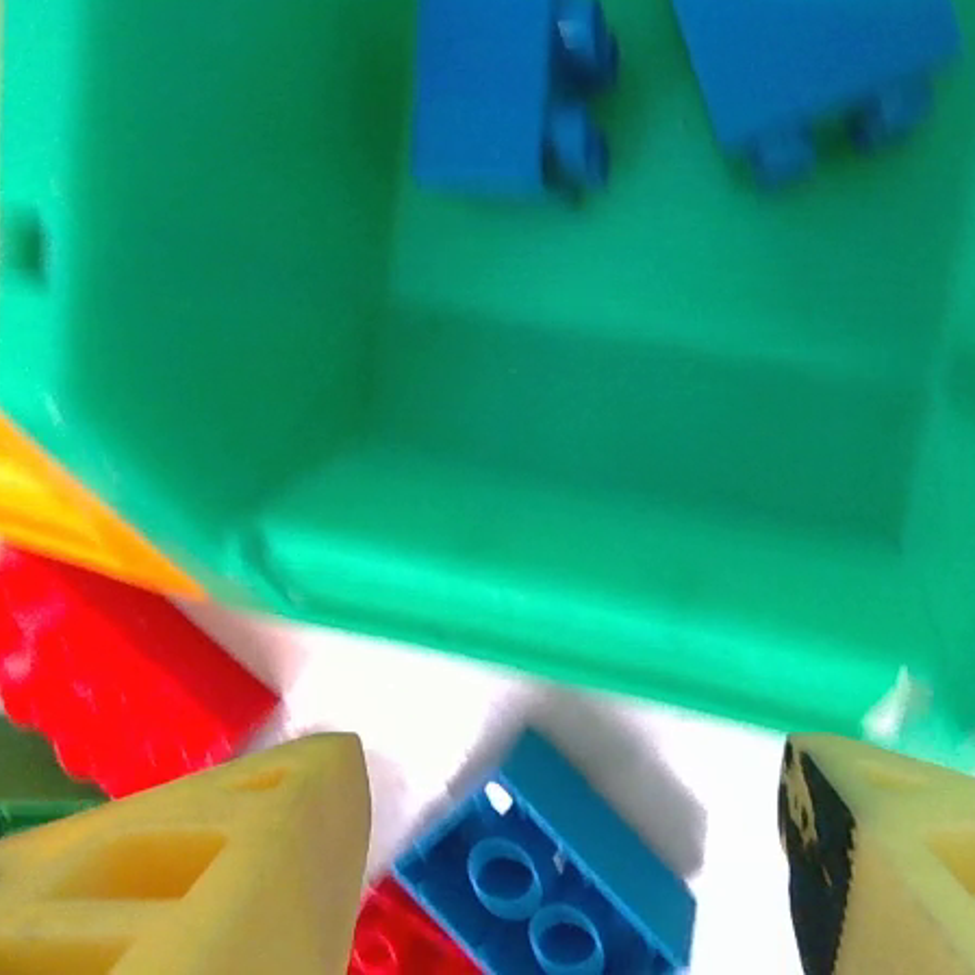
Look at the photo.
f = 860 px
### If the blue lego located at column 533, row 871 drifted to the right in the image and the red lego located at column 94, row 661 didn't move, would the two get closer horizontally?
no

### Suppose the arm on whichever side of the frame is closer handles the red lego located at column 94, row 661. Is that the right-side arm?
no

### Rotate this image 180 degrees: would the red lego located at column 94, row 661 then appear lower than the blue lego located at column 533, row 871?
yes

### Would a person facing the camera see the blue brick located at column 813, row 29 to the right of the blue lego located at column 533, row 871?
no

